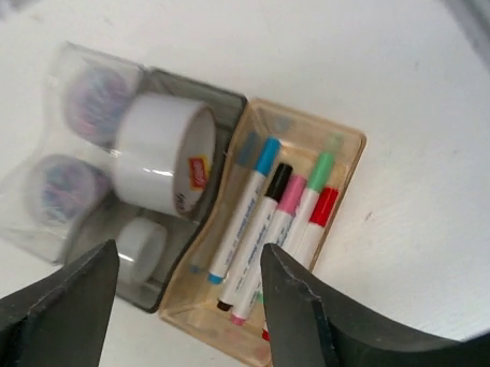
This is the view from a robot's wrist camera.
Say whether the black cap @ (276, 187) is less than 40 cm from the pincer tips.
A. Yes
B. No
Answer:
A
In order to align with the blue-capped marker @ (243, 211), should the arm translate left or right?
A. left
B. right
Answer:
B
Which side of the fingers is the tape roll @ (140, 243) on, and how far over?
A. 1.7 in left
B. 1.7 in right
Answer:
A
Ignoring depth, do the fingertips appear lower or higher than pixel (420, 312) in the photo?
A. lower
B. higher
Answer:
B
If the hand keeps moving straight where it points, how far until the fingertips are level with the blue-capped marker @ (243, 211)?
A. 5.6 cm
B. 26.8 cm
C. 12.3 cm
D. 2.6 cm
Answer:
C
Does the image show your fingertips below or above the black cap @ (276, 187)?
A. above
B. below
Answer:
B
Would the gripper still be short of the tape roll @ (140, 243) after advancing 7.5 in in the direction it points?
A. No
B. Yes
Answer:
A
